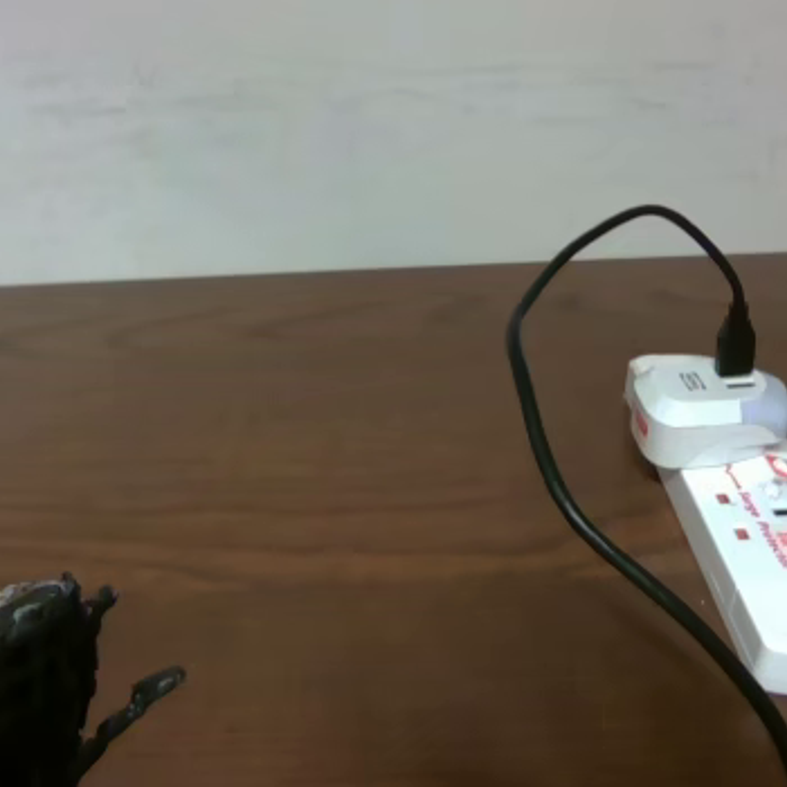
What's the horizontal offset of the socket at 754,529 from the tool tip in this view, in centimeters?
right 12.9
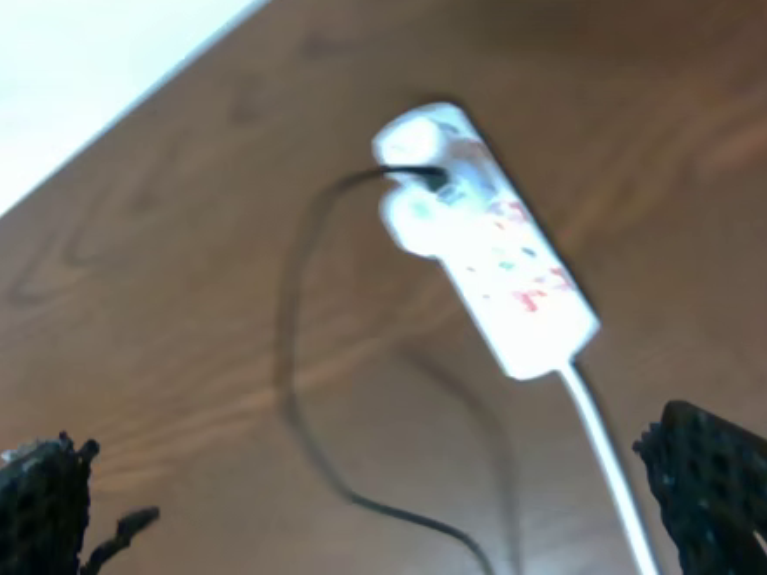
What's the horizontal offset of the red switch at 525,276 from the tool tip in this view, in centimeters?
right 11.7
